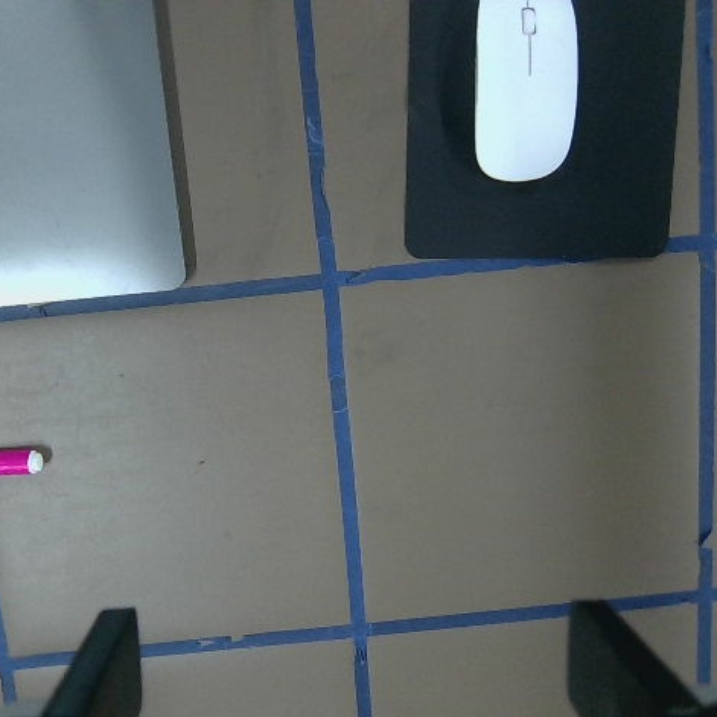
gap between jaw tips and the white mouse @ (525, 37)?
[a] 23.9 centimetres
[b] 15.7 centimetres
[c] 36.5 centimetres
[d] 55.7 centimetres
c
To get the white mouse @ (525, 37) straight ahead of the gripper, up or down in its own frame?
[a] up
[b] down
a
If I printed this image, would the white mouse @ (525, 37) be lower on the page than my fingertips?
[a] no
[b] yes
a
